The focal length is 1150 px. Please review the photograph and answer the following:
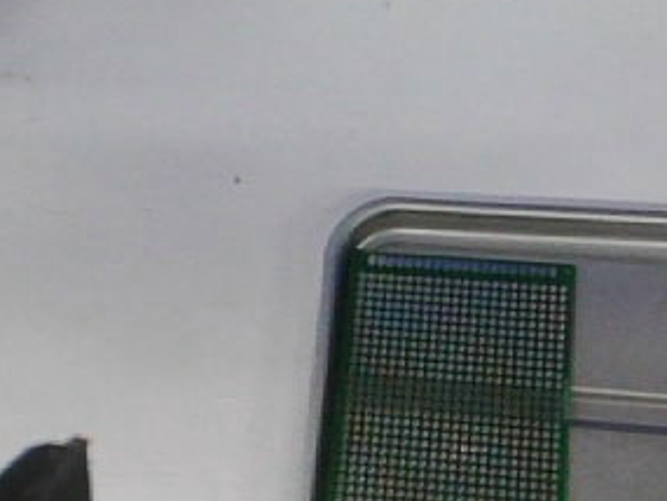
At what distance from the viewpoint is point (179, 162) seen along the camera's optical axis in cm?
33.3

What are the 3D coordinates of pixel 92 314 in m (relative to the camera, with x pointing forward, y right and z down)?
(0.322, -0.067, 0.018)

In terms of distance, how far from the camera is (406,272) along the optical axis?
0.308 meters

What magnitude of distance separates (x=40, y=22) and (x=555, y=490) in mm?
205

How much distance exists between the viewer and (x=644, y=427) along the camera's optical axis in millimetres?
287

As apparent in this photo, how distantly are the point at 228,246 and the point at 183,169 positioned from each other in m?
0.028

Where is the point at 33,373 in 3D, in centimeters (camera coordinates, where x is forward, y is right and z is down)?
(31.9, -8.2, 3.3)

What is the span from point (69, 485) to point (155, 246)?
0.724ft

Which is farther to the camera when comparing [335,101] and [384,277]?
[335,101]

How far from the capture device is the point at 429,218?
309 mm

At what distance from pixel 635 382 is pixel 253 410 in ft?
0.324

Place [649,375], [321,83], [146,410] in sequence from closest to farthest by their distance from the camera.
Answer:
[649,375] < [146,410] < [321,83]

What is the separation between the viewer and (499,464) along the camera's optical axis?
290 millimetres

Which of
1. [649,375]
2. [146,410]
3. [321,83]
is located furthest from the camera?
[321,83]

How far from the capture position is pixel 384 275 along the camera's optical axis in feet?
1.014

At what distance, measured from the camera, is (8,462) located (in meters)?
0.312

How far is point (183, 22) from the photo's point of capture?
13.66 inches

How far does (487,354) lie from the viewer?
29.9 centimetres

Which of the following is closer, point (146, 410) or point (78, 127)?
point (146, 410)

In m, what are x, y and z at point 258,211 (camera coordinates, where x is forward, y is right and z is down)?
(0.324, -0.021, -0.011)

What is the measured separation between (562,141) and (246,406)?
0.112m

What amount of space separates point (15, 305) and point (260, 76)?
95mm
